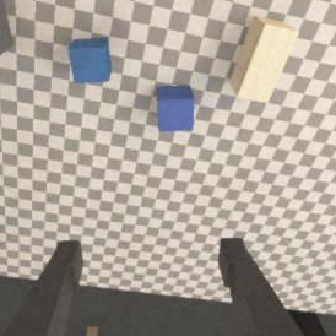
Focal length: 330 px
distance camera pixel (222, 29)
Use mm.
375 mm
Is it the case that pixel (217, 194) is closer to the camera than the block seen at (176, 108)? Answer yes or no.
No
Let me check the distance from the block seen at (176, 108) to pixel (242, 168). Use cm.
16.9 cm
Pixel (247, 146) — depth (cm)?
47.5 cm
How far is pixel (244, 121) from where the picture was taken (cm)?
45.0 cm
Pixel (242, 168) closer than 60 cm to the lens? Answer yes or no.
Yes
